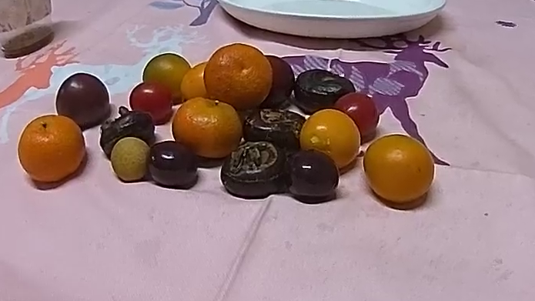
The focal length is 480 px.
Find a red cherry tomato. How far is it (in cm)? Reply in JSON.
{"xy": [148, 97], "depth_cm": 31.2}
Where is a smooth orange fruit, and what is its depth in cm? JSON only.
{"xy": [49, 146], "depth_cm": 25.4}
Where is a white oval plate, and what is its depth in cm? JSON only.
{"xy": [349, 0], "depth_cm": 52.9}
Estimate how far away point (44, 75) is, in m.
0.388
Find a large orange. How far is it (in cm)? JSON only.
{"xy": [203, 125], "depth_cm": 26.9}
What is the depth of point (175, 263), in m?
0.222
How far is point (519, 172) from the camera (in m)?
0.282
